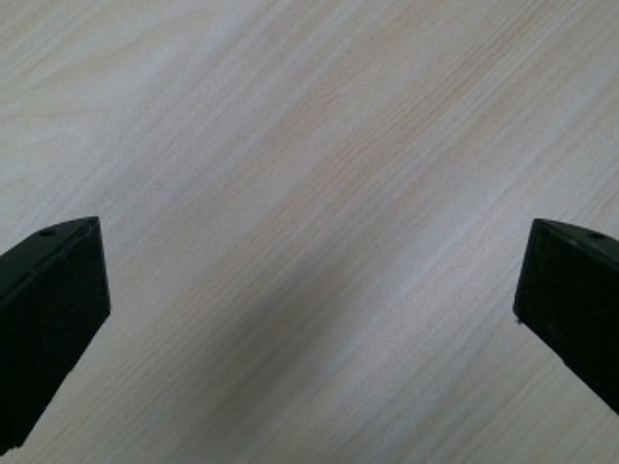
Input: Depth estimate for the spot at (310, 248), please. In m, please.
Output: The spot at (310, 248) is at a depth of 0.156 meters.
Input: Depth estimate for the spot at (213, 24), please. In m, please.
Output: The spot at (213, 24) is at a depth of 0.162 meters.
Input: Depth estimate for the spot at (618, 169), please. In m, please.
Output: The spot at (618, 169) is at a depth of 0.177 meters.
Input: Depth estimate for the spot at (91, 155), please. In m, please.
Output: The spot at (91, 155) is at a depth of 0.150 meters.
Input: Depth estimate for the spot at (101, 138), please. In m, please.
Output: The spot at (101, 138) is at a depth of 0.151 meters.
